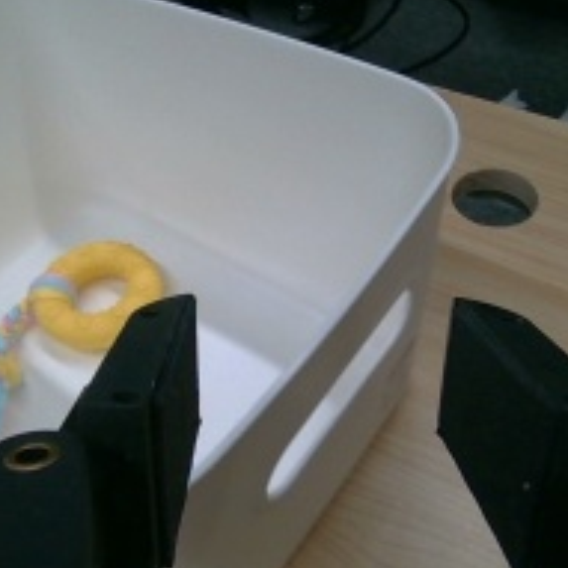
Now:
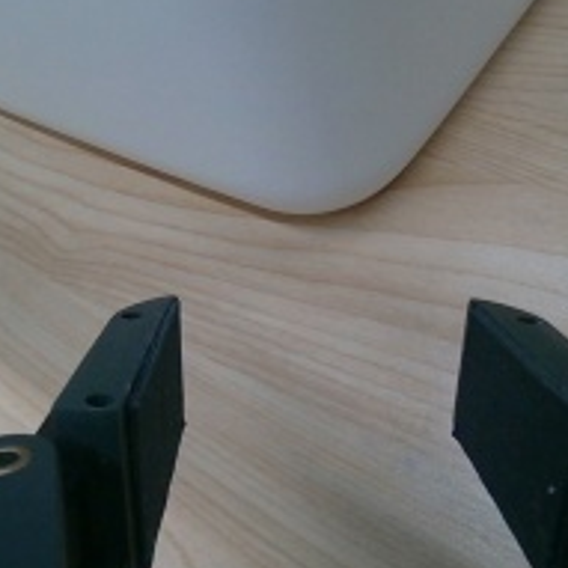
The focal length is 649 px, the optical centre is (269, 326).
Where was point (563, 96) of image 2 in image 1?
[378, 524]
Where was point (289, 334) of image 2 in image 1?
out of view
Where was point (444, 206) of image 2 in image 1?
out of view
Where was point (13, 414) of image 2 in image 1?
out of view
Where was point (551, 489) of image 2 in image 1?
on the gripper
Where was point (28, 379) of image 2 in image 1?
out of view
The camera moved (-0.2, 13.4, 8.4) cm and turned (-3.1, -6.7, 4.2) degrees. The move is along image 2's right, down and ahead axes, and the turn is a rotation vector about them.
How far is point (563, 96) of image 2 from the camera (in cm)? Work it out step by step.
Same point in image 1: (378, 524)
Lens distortion: small
Corrected for the turn = (378, 524) rotated by (3.1, 6.7, -4.2) degrees = (469, 480)
Shift in y = 480 - 96 = 384 px
Pixels from centre = 480 - 326 = 154 px
Depth = (focal length * move down - pixels from centre * move ahead) / shift = (649 * 13.4 - 154 * 8.4) / 384 = (8696.6 - 1293.6) / 384 = 7403 / 384 = 19.3 cm
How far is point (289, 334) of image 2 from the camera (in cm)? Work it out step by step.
Same point in image 1: out of view, so can't triangulate
Depth by eye ≈ 17.2 cm
